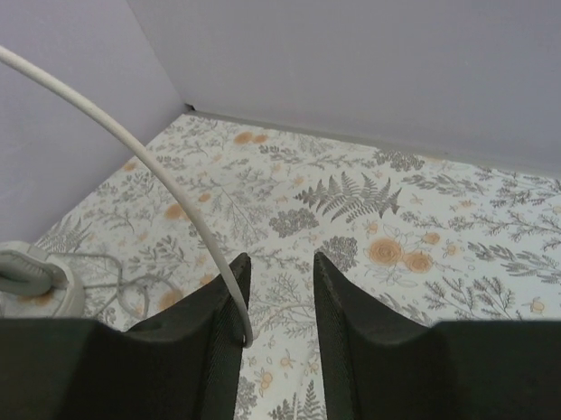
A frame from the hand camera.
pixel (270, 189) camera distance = 576 millimetres
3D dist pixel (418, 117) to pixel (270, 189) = 251 millimetres
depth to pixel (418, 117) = 529 millimetres
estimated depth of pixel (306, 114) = 668 millimetres
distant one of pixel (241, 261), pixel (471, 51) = Pixel (471, 51)
